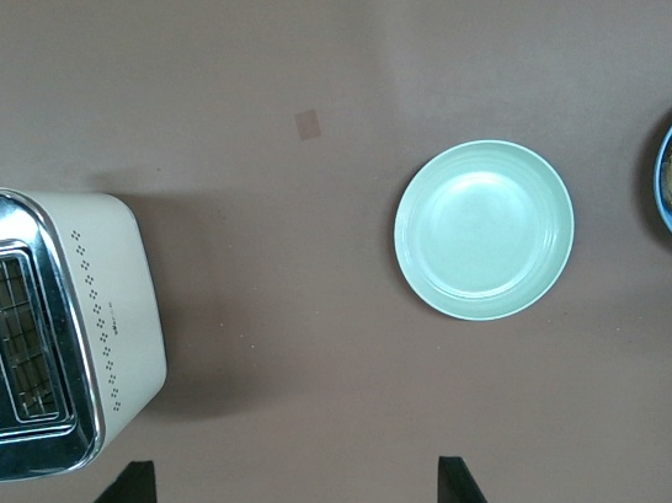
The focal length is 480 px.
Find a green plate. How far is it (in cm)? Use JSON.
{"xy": [486, 221], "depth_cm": 54.2}
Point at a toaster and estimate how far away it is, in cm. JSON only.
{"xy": [43, 271], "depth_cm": 37.9}
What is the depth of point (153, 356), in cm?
52.6
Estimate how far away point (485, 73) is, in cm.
51.8
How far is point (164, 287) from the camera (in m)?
0.56
